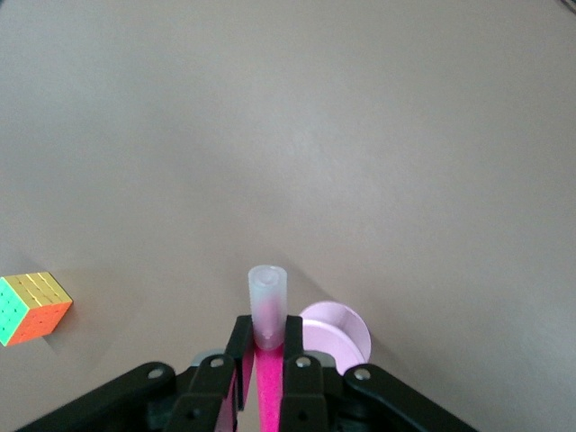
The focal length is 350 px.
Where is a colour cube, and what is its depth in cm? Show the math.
Position in the image: (35, 307)
Endpoints: (36, 273), (36, 337)
Span in pixels = 337 - 273 = 64 px
Real span ≈ 8.2 cm
Depth = focal length * real span / span in pixels = 350 * 8.2 / 64 = 44.8 cm
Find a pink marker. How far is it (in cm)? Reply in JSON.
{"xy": [268, 310], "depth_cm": 14.2}
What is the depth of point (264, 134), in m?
0.388
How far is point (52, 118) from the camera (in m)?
0.478
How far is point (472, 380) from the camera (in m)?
0.319
